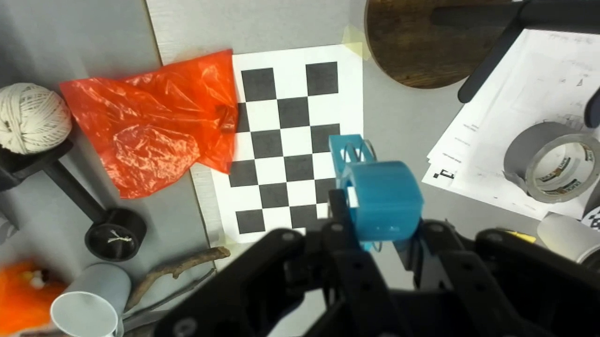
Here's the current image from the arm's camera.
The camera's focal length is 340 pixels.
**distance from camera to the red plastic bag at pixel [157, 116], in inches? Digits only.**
16.6

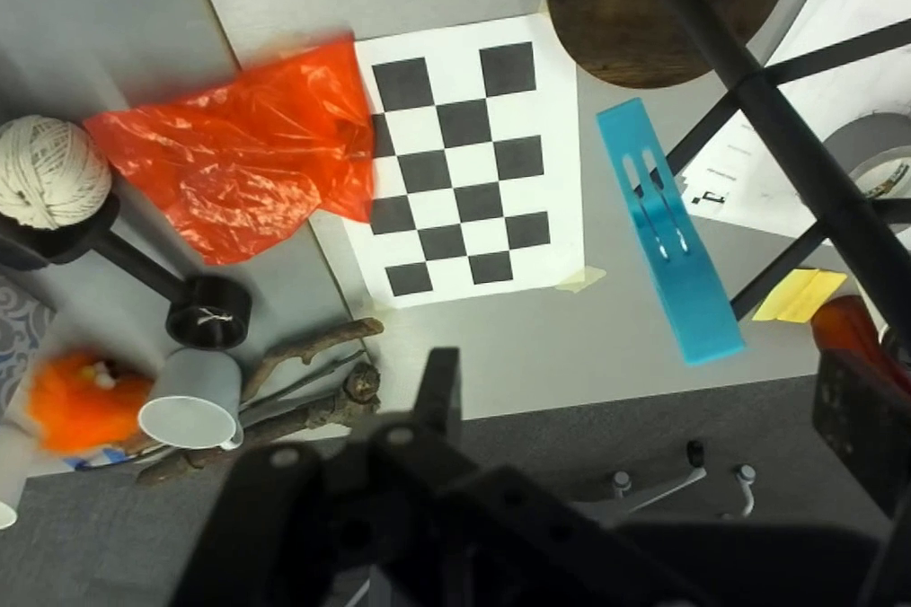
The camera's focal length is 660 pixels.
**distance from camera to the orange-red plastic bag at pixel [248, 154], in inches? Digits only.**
19.9

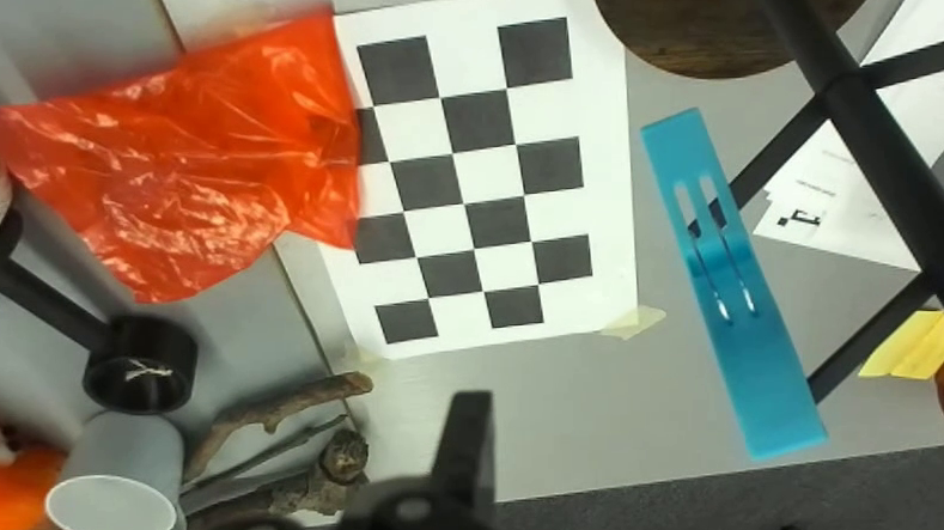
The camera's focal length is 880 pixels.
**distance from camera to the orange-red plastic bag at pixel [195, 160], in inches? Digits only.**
20.2

